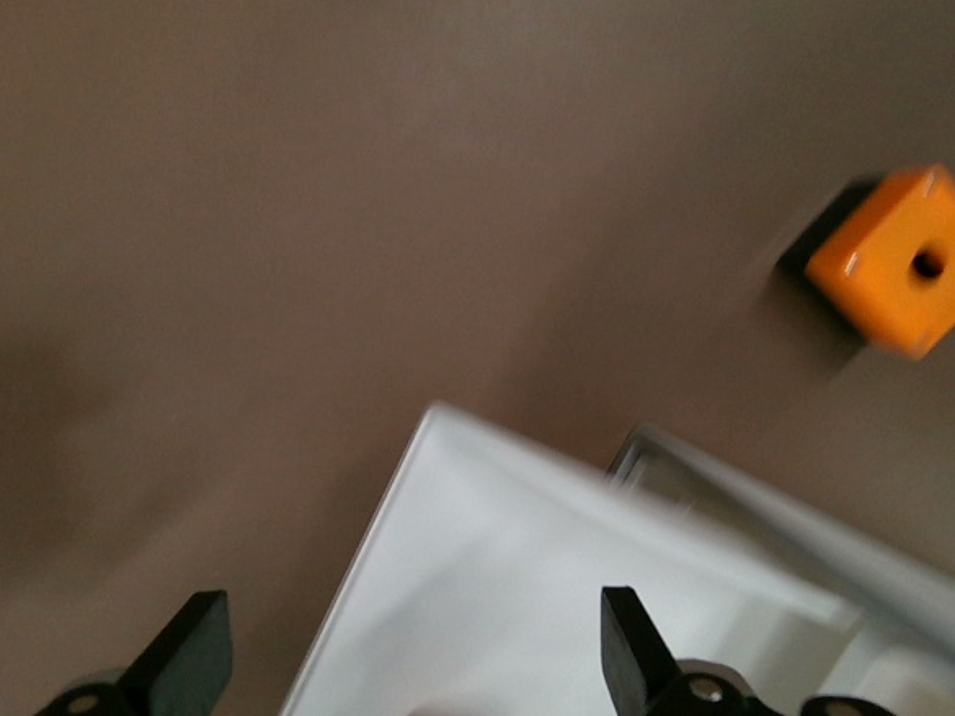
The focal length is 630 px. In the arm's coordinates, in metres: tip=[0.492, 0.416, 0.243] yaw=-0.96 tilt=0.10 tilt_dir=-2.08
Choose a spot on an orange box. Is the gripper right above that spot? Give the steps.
Orange box: at (895, 268)
Spot straight below the gripper: (419, 382)
Gap right in the picture ≈ 0.268 m
Gap up in the picture ≈ 0.072 m
Picture right, in the arm's axes = (cos(yaw), sin(yaw)) = (cos(-0.96), sin(-0.96)) = (0.574, -0.819)
Picture up, in the arm's axes = (-sin(yaw), cos(yaw)) = (0.819, 0.574)
Move = gap right × picture right + gap up × picture up = 0.268 × (0.574, -0.819) + 0.072 × (0.819, 0.574) = (0.213, -0.178) m
New position = tip + move = (0.492, 0.416) + (0.213, -0.178) = (0.705, 0.238) m
Length of the move = √(0.213² + (-0.178)²) = 0.278 m
Lined up (within 0.02 m)? 0.278 ≥ 0.02, so no
